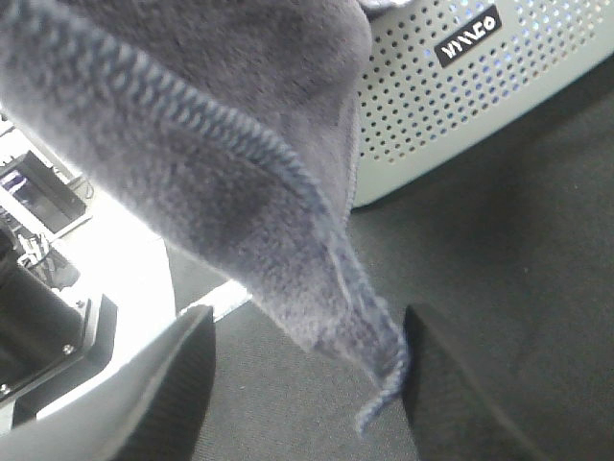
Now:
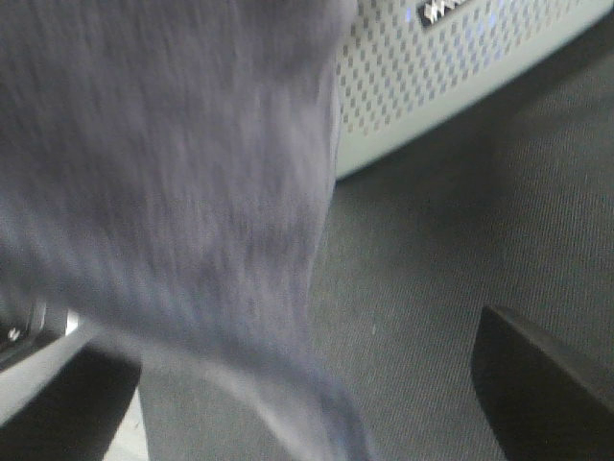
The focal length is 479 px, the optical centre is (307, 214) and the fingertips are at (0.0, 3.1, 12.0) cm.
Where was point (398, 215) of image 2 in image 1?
[423, 237]
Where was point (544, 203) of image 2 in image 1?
[562, 220]
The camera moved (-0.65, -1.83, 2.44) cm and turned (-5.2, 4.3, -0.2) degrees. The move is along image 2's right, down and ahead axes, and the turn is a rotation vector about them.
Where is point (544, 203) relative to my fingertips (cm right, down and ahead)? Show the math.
Same point in image 1: (562, 220)
Lens distortion: small
Without the rotation = (562, 220) rotated by (5.2, -4.3, 0.2) degrees = (518, 178)
Disparity in x = 518 - 544 = -26 px
Pixels from centre = 518 - 307 = 211 px
Depth = (focal length * move right - pixels from centre * move ahead) / disparity = (479 * (-0.65) - 211 * 2.44) / (-26) = (-311.35 - 514.84) / (-26) = -826.19 / (-26) = 31.8 cm
Right of the camera = (x - centre x) * depth / focal length = (544 - 307) * 31.8 / 479 = 15.7 cm
Down from the camera = (y - centre y) * depth / focal length = (203 - 214) * 31.8 / 479 = -0.7 cm
Offset = (right, down, depth) - fingertips = (15.7, -0.7, 31.8) - (0.0, 3.1, 12.0) = (15.7, -3.8, 19.8) cm
Would the fingertips close on that exact spot? no
